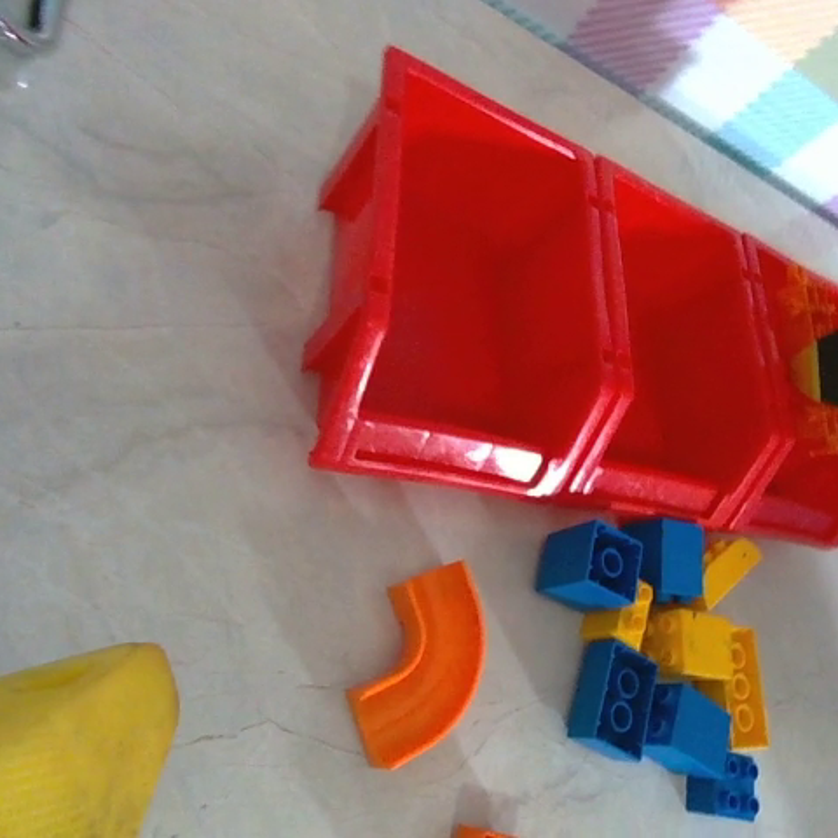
**In normalised coordinates running from -1 at the left edge to +1 at the right edge, is the glossy blue four-stud brick near 673,542's horizontal coordinate negative or positive?**
Positive

**Suppose a straight sweep across the picture passes the glossy blue four-stud brick near 673,542 and then the curved orange lego near 409,707. Does it end on the left or right side?**
Left

**Relative to the curved orange lego near 409,707, does the gripper go away from or toward it when sliding slightly right in the camera's view?**
Away from

